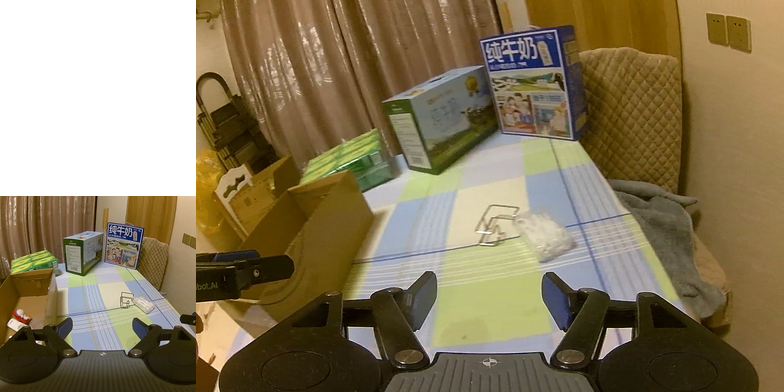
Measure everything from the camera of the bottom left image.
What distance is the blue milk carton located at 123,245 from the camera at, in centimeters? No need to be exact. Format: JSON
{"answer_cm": 66}
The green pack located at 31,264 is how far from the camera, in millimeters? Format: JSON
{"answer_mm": 516}
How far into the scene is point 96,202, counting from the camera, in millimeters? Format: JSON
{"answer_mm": 1108}
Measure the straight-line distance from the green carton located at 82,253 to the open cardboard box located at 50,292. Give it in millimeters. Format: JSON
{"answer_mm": 297}
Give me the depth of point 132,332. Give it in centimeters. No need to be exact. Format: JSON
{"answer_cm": 36}
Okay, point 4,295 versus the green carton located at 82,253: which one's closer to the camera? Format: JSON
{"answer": "point 4,295"}
